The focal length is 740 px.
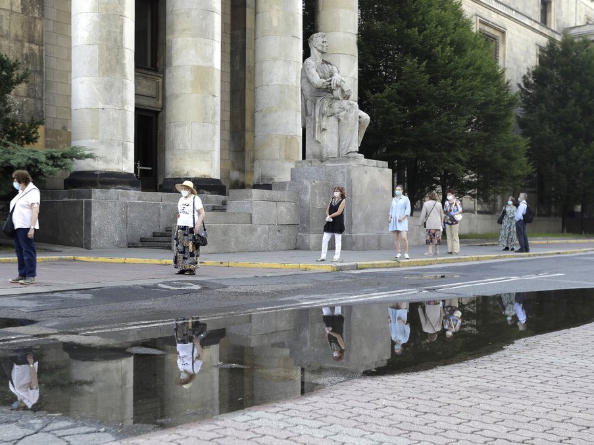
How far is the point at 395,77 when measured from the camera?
33.5 m

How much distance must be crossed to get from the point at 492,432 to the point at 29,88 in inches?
884

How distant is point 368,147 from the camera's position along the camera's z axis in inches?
1321

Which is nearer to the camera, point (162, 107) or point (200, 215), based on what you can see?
point (200, 215)

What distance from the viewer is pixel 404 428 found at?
4.44 metres

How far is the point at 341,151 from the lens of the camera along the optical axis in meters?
22.6

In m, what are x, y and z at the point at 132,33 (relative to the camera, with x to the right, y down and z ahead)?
(-4.80, -5.53, 21.70)

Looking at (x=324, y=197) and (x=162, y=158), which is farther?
(x=162, y=158)

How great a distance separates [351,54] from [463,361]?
23868mm

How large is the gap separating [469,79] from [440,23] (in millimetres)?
2968

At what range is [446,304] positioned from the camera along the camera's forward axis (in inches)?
413

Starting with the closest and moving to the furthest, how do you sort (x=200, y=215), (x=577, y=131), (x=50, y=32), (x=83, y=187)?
(x=200, y=215) → (x=83, y=187) → (x=50, y=32) → (x=577, y=131)

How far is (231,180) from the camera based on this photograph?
32330 mm

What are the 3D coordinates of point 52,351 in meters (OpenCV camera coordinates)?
(-2.17, 1.14, 6.58)

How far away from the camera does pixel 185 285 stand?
11952 millimetres

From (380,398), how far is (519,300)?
22.3 ft

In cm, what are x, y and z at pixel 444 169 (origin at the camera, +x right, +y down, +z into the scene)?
(684, -244, 3460)

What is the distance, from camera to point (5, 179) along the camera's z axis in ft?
59.9

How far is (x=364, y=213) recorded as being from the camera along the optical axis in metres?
22.2

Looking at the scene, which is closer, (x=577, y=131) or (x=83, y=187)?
(x=83, y=187)

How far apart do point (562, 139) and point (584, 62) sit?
5.91 m

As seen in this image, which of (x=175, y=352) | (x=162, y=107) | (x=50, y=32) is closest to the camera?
(x=175, y=352)

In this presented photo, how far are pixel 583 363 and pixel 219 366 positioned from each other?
10.4 ft
